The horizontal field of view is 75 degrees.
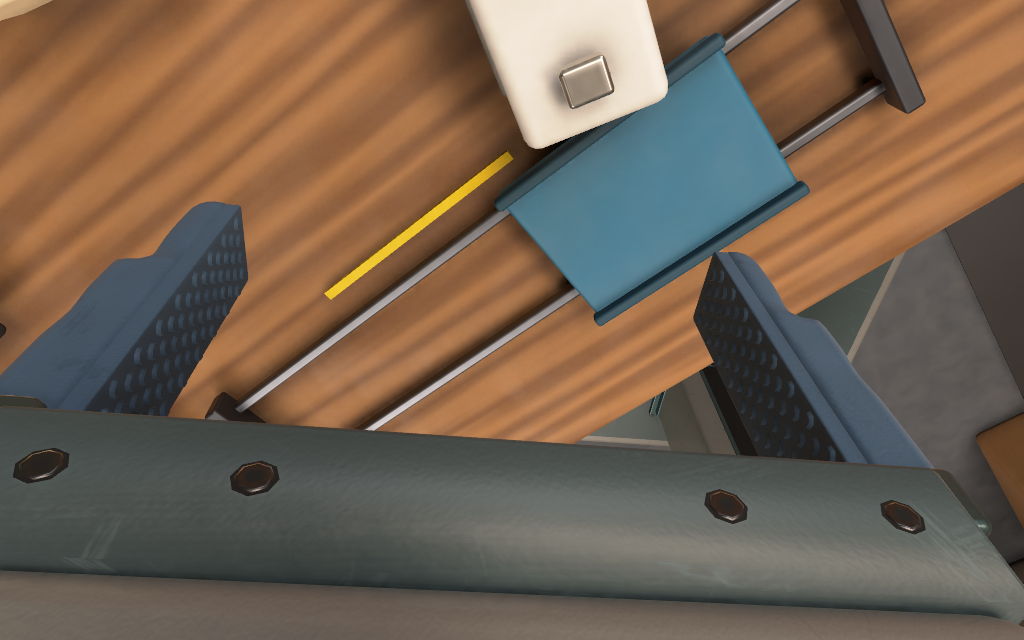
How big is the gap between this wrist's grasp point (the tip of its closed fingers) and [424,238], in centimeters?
20.7

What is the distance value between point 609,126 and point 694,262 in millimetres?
86

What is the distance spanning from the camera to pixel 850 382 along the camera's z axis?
120 mm

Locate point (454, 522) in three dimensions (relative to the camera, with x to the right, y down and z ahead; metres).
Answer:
(-0.006, 0.020, 0.067)

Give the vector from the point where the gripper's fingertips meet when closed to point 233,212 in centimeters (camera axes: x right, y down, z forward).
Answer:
(-5.4, -1.0, -1.5)

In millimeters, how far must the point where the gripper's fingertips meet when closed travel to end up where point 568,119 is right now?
121

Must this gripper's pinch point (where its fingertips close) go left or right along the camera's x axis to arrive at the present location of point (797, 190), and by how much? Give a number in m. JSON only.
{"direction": "right", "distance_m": 0.145}

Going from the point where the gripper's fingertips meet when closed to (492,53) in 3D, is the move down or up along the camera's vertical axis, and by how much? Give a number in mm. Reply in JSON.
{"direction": "up", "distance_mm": 86}

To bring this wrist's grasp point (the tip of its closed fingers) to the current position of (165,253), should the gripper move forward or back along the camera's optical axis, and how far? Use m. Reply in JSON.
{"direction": "back", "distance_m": 0.034}

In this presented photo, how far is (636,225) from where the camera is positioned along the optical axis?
13.22 inches

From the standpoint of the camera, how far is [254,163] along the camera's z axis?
0.338 metres

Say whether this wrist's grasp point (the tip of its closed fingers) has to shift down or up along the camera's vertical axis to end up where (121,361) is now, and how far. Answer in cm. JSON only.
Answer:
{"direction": "down", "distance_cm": 2.0}

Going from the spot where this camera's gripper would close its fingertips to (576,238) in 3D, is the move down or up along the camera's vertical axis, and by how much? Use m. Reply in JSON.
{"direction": "up", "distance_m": 0.028}

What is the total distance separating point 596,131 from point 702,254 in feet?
0.283

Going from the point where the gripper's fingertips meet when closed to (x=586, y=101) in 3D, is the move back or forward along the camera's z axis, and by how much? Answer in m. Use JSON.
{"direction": "forward", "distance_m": 0.084}

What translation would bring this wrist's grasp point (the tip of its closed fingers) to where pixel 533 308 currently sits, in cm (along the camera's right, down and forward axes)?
(2.0, 0.7, 22.3)

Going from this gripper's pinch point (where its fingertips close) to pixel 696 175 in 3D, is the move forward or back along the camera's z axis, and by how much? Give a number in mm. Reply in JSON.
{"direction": "forward", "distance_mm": 159}

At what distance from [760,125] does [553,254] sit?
0.114 metres

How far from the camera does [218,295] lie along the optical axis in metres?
0.140

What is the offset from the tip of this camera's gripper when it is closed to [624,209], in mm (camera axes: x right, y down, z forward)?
(63, -41, 168)
